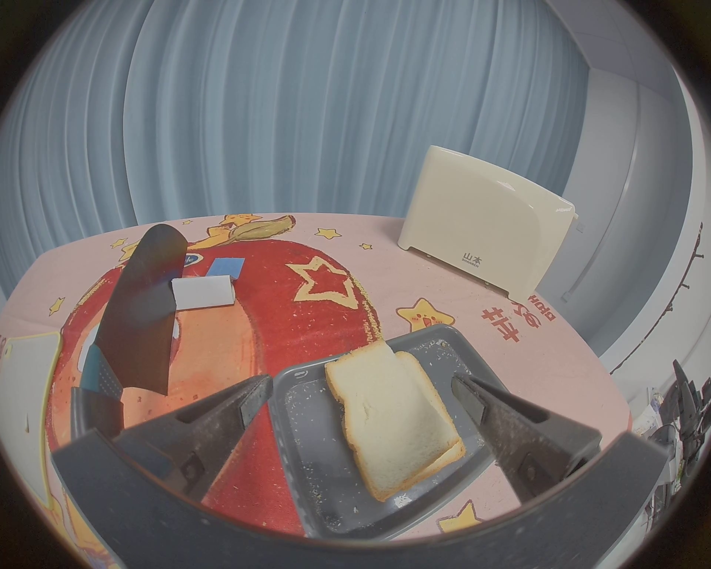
measured distance the bread located at (392, 423) to pixel (434, 125) = 42.9 in.
closer to viewer pixel (461, 287) vs the bread located at (392, 423) = The bread located at (392, 423).
Euclidean distance pixel (314, 289) to pixel (312, 422) = 4.8 in.
depth reading for pixel (312, 422) = 3.6 in.
pixel (296, 358) range from camera = 5.1 in.
farther target (pixel (434, 125), pixel (423, 332)) = Pixel (434, 125).
